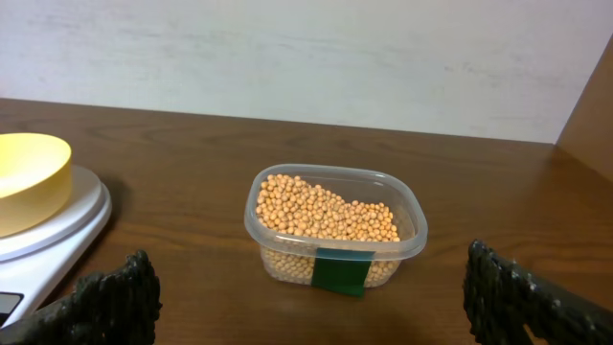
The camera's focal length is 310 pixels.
Query: For a grab at the centre of this view, which way would the grab be too far relative to the pale yellow bowl at pixel (34,153), left or right?
Result: right
Query: If the white scale at pixel (41,250) had to be moved to sit on the centre marker, should it go left or right?
Result: right
